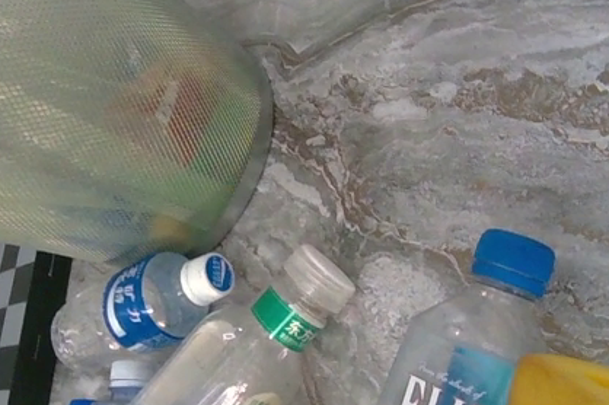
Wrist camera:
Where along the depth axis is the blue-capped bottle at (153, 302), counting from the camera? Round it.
From where the picture was taken, the blue-capped bottle at (153, 302) is about 37 cm away.
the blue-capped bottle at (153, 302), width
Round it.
Measured across, the blue-capped bottle at (153, 302) comes to 6 cm.
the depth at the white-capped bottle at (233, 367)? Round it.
The white-capped bottle at (233, 367) is at a depth of 31 cm.
